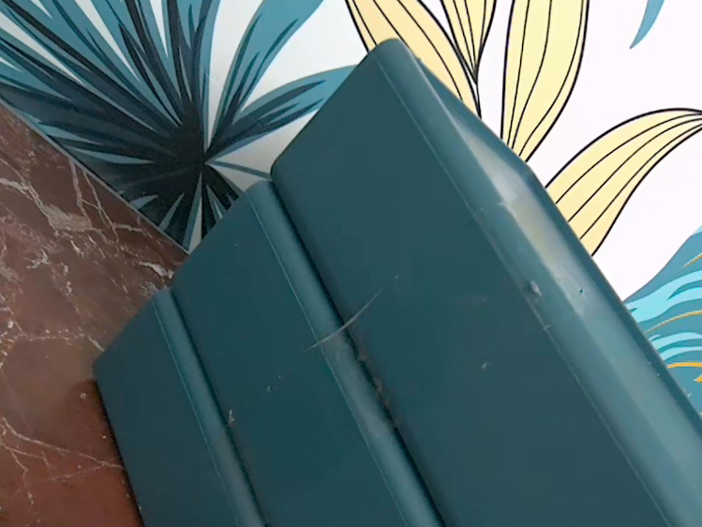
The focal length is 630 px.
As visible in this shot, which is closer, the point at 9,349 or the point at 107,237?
the point at 9,349

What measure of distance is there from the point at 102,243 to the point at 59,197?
39 millimetres

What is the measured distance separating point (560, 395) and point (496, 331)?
1.13 inches

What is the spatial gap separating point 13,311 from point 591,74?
423 mm

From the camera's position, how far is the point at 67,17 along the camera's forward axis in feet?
1.48

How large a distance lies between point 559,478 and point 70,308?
28.8 centimetres

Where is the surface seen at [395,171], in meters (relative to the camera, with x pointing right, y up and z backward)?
(0.015, 0.030, -0.250)

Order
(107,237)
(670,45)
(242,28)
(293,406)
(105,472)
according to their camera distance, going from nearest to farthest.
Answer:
1. (293,406)
2. (105,472)
3. (107,237)
4. (242,28)
5. (670,45)

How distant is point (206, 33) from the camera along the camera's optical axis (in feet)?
1.52

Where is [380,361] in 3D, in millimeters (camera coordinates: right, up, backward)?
(10, -36, -241)

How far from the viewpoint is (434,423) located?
225 millimetres

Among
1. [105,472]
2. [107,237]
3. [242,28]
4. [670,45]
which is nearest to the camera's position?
[105,472]

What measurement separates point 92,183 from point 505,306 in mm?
347

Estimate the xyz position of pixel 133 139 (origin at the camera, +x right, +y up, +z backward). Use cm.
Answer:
(-17.0, 8.7, -49.3)

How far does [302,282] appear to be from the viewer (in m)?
0.27

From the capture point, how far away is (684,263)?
0.59 meters

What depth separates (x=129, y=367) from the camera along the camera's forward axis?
1.038 feet

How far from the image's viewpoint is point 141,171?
0.51 m

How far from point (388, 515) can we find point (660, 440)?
0.301 ft

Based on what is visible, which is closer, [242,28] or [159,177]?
[242,28]

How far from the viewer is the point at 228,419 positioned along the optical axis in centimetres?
27.6

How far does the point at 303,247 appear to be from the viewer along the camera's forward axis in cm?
27.4
